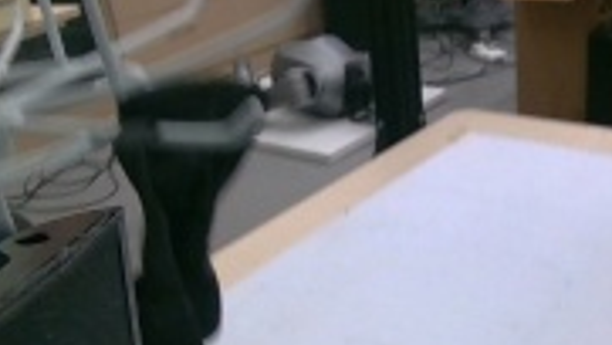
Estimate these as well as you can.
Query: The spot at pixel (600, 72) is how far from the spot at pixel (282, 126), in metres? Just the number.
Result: 1.06
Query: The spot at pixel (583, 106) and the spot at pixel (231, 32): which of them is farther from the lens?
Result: spot at pixel (231, 32)
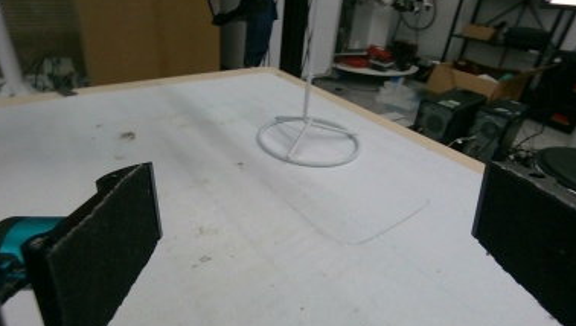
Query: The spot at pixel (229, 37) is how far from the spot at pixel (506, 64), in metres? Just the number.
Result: 2.17
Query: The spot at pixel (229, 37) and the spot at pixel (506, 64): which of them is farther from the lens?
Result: spot at pixel (506, 64)
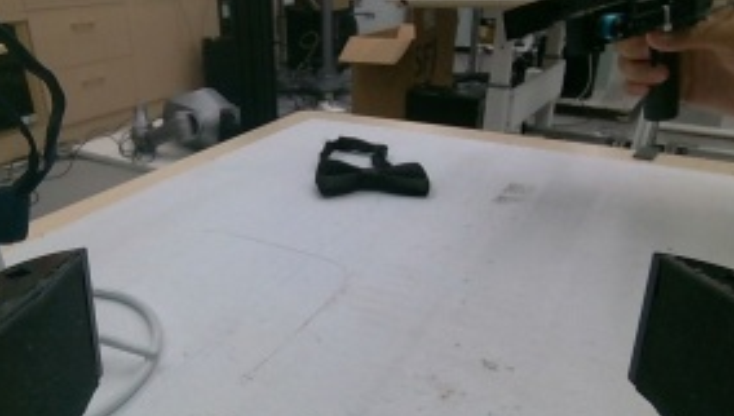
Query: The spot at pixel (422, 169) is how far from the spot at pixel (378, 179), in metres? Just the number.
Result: 0.04
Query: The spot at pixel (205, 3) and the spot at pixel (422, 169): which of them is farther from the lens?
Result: spot at pixel (205, 3)
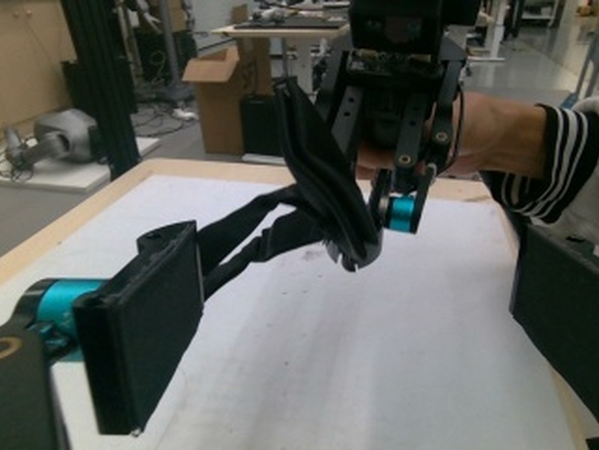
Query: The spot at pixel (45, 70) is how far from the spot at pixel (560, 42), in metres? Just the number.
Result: 4.88
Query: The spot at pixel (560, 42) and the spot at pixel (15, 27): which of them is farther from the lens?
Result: spot at pixel (560, 42)
